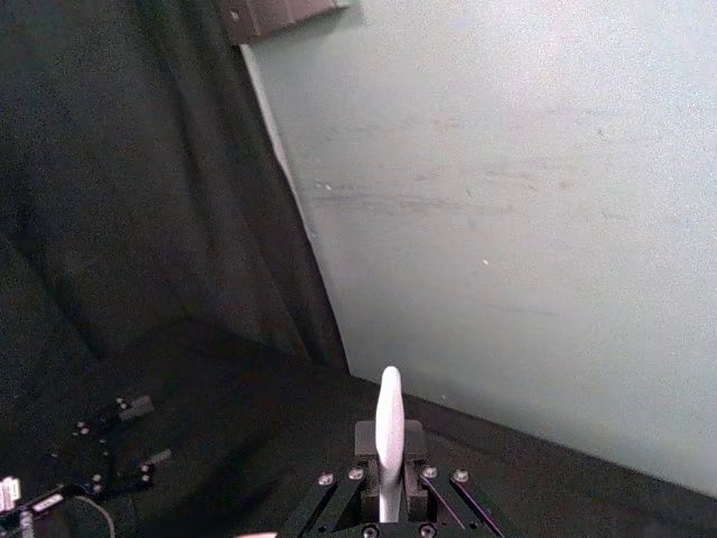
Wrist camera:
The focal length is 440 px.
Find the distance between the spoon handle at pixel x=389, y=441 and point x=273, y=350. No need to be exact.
About 25 in.

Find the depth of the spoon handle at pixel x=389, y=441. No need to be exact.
About 6 in.

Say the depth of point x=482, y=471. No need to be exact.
About 18 in.

